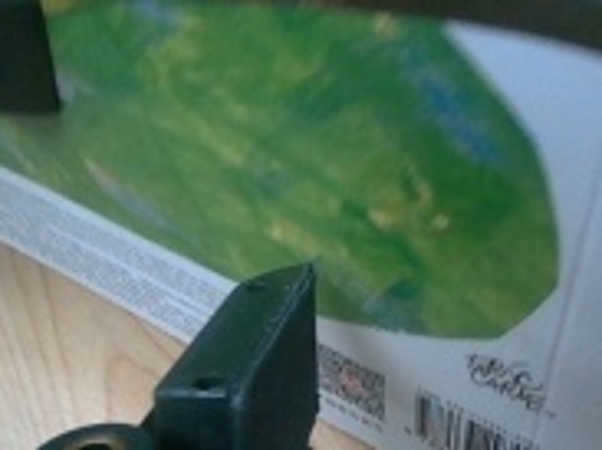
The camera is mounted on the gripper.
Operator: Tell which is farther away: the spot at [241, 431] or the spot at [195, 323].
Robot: The spot at [195, 323]
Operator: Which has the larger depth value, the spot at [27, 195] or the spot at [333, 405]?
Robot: The spot at [27, 195]
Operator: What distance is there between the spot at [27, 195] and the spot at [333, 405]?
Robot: 8.4 centimeters
